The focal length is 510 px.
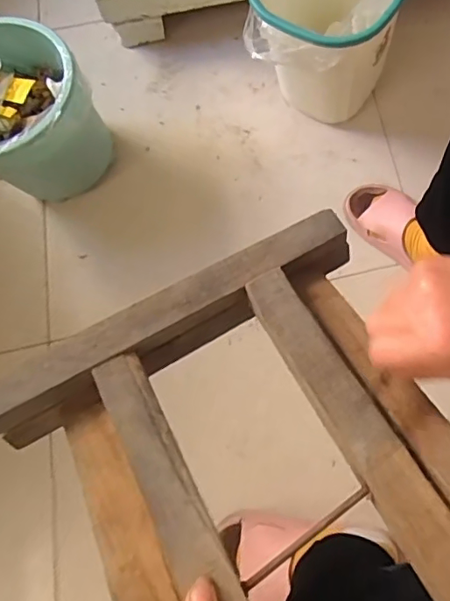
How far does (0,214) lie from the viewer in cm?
94.0

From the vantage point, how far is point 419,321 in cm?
31.1

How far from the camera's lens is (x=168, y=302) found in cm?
41.4

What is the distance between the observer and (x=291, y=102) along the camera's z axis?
86.5 cm

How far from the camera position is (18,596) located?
2.919 ft

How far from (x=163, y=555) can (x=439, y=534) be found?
16.5 cm

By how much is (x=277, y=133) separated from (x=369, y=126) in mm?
172

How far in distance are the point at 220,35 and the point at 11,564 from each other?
0.929 metres

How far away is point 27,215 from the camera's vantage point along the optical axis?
0.934 m

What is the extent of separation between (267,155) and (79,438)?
613mm

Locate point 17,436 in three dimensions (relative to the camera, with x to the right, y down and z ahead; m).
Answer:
(-0.139, 0.086, 0.433)

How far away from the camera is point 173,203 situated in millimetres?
913

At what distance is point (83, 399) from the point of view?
423 millimetres

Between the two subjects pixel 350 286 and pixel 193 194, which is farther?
pixel 193 194

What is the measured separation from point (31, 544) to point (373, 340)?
0.733m

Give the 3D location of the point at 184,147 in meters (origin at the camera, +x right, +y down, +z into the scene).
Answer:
(-0.065, -0.284, 0.911)

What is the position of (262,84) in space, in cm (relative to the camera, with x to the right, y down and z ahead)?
(7.2, -41.2, 90.5)

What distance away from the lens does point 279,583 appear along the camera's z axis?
2.412 feet

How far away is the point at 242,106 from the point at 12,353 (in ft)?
1.789
